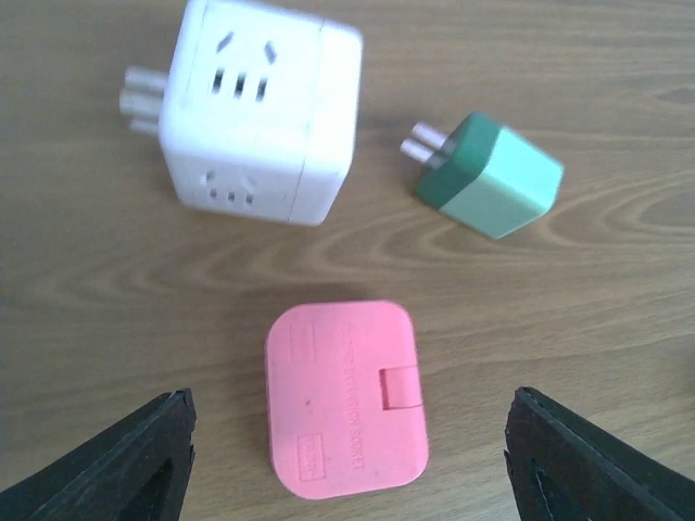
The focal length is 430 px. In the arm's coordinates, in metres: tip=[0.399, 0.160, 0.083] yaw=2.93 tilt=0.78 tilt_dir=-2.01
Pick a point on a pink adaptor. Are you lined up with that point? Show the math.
Pink adaptor: pixel (349, 431)
Spot straight below the gripper: (316, 412)
Offset right in the image ~ 0.011 m
Offset up in the image ~ -0.007 m
Image right, in the arm's axes = (cos(yaw), sin(yaw)) = (cos(2.93), sin(2.93)) = (-0.978, 0.210)
Image up, in the arm's axes = (-sin(yaw), cos(yaw)) = (-0.210, -0.978)
Move = offset right * image right + offset up * image up = 0.011 * (-0.978, 0.210) + (-0.007) * (-0.210, -0.978) = (-0.009, 0.009) m
Target = tip + move = (0.399, 0.160) + (-0.009, 0.009) = (0.390, 0.169) m
Length of the move = sqrt((-0.009)**2 + 0.009**2) = 0.013 m
Lined up (within 0.02 m)? 0.013 < 0.02, so yes
